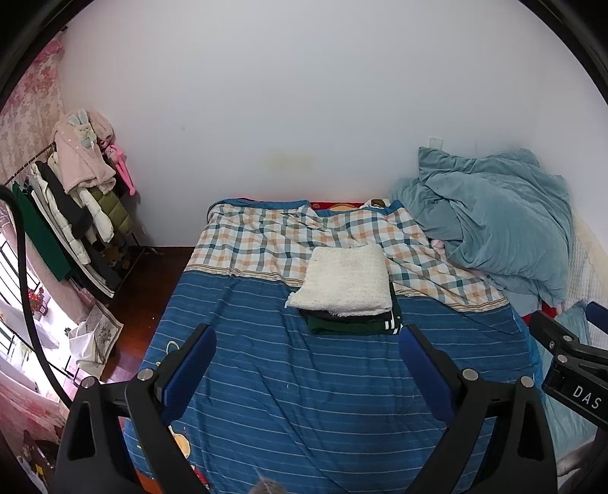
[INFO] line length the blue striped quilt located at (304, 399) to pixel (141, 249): 173.8 cm
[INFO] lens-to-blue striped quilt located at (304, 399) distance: 55.9 cm
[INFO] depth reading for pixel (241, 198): 124.4 cm
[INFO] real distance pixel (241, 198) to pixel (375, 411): 118.8 cm
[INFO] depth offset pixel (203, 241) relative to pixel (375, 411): 51.7 cm
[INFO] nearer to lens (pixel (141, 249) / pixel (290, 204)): pixel (290, 204)
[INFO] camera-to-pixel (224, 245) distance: 100.1 cm
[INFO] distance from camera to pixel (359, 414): 50.8 cm
